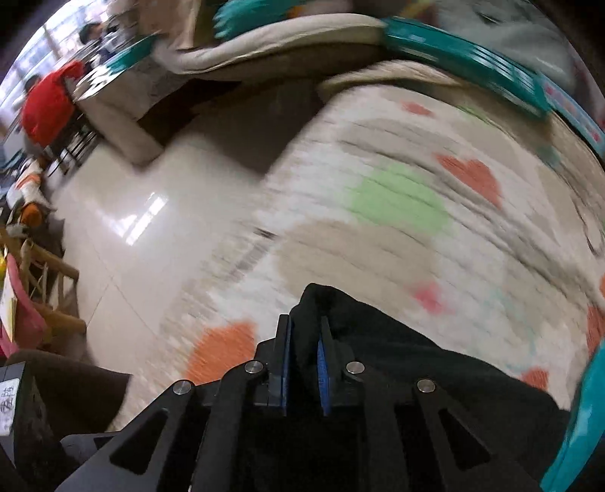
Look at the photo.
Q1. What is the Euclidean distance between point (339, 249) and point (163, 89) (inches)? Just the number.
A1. 40.6

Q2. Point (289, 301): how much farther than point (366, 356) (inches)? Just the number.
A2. 1.6

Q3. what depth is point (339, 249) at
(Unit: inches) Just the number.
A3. 7.3

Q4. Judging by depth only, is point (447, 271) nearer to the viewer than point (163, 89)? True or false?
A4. true

